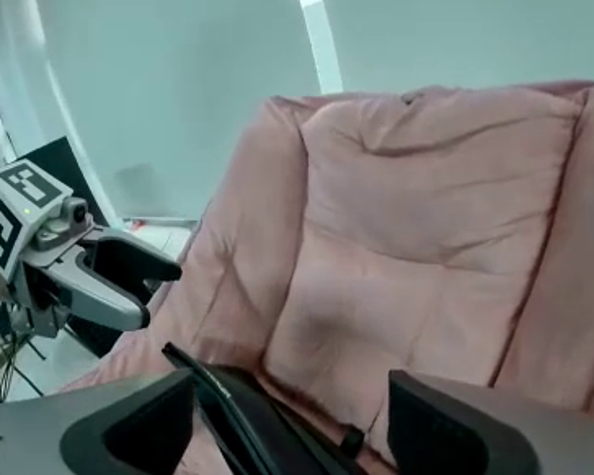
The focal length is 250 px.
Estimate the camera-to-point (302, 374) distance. 15 inches
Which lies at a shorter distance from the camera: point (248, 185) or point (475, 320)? point (475, 320)
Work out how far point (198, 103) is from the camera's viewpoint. 29 inches
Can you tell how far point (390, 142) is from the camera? 12 inches
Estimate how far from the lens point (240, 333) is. 17 inches
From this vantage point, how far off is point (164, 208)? 46 inches
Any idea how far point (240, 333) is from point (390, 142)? 15 inches
